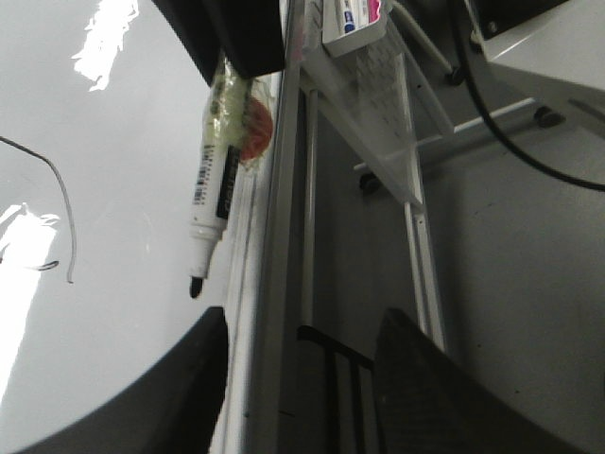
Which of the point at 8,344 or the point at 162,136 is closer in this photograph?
the point at 8,344

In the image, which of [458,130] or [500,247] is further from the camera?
[458,130]

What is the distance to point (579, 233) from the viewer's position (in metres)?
0.971

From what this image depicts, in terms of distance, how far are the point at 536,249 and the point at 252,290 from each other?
91.7 centimetres

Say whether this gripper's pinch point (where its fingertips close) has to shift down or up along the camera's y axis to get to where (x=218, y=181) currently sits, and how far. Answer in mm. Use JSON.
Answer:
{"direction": "up", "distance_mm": 43}

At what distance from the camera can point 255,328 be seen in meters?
0.246

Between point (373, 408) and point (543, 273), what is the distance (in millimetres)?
708

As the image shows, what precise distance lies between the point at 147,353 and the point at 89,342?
0.030 metres

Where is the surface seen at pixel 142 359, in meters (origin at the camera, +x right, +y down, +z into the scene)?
(-0.080, 0.075, 0.233)

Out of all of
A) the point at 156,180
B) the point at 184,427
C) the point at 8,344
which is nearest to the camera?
the point at 184,427

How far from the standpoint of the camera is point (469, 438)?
2.56 inches

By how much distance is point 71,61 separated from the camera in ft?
1.137

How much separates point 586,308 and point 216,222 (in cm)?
93.4

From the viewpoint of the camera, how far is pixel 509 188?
1.116 m

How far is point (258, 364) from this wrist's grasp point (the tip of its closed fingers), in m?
0.133

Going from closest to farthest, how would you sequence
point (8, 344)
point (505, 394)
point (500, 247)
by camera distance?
point (8, 344), point (505, 394), point (500, 247)

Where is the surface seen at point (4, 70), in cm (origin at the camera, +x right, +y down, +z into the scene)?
(-21.1, -9.7, 33.2)

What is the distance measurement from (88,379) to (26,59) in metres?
0.242

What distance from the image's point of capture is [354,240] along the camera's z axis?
128.5cm

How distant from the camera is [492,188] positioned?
114.2 centimetres

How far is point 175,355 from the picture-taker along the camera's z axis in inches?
3.42

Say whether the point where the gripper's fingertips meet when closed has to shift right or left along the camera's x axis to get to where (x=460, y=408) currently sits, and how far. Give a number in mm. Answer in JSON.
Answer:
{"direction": "right", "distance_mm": 25}

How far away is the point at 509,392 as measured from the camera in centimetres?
90.2

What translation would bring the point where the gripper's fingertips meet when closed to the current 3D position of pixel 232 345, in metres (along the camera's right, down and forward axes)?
(-0.036, 0.038, 0.125)

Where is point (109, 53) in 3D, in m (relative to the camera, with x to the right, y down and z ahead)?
(-0.147, -0.117, 0.357)

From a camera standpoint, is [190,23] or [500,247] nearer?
[190,23]

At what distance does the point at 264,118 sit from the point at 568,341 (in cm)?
90.3
